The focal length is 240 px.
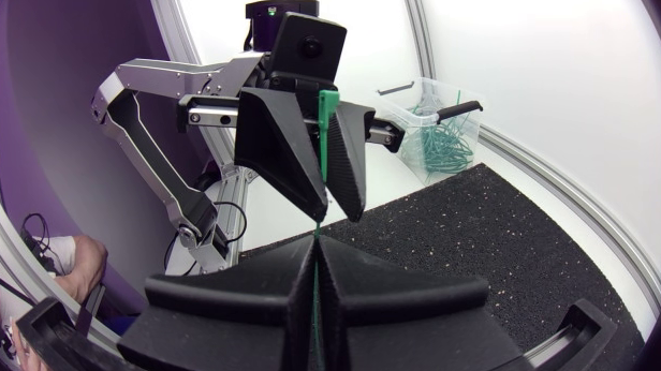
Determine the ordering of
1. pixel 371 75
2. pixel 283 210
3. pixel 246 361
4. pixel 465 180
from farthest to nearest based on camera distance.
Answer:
pixel 371 75 → pixel 283 210 → pixel 465 180 → pixel 246 361

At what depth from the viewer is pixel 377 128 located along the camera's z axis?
0.185 meters

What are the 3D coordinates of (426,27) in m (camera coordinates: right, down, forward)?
(0.323, -0.513, 0.632)

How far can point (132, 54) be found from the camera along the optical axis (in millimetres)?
1269

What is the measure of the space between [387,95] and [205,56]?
558mm

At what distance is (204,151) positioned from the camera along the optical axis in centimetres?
197.6

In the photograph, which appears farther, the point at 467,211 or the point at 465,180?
the point at 465,180

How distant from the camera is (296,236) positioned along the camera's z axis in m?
0.496

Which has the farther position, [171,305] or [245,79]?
[245,79]

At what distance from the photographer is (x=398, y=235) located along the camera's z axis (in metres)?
0.417

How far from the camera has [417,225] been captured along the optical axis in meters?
0.420

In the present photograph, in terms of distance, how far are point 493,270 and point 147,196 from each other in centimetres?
184.9

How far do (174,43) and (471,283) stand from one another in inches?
30.82

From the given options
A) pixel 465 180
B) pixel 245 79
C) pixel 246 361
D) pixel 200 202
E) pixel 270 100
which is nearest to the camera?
pixel 246 361

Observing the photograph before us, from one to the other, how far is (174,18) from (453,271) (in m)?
0.881

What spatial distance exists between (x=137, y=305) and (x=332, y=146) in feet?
5.775

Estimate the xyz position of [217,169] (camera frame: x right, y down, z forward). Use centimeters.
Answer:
(-42.8, -5.7, 85.4)

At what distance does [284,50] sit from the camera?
0.145m

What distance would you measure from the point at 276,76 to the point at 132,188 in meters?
1.656

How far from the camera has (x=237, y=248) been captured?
1.586ft

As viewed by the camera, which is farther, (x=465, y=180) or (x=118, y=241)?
(x=118, y=241)

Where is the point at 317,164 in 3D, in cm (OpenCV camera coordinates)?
(-0.6, -0.9, 10.7)

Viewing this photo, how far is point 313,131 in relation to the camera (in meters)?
0.161
